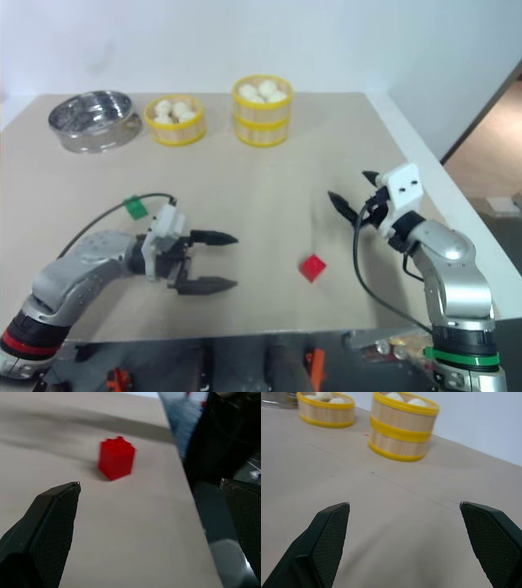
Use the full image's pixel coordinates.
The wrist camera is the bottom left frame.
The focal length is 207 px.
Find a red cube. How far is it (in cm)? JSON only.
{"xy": [116, 458], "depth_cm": 22.4}
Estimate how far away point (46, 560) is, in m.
0.065
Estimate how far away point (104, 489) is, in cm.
23.0
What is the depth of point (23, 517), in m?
0.068
